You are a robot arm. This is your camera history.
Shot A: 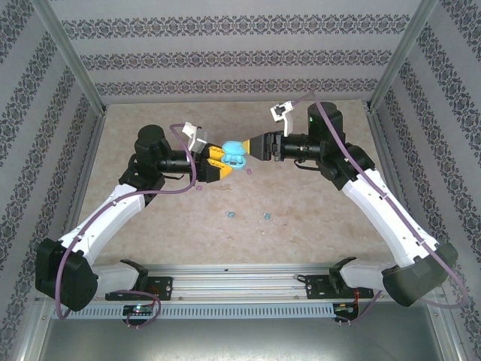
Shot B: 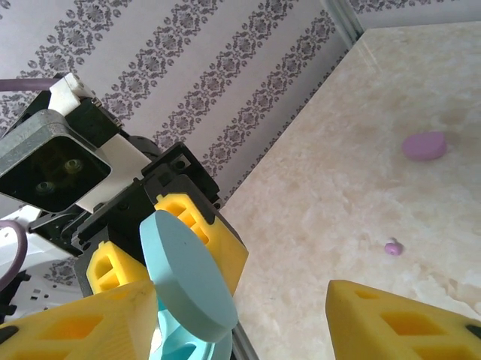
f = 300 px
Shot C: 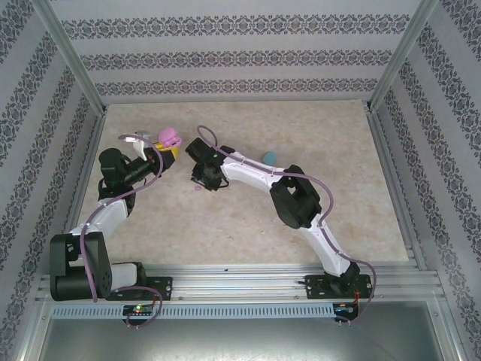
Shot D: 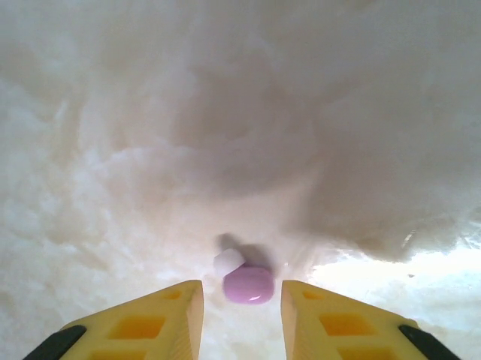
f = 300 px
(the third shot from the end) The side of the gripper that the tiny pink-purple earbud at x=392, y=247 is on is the right.
